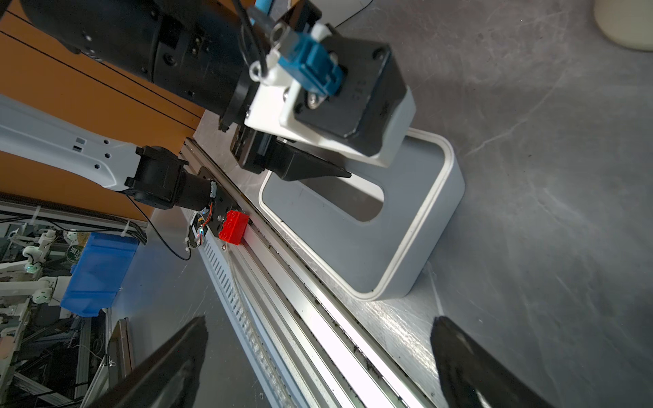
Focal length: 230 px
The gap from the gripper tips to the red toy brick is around 306 mm.
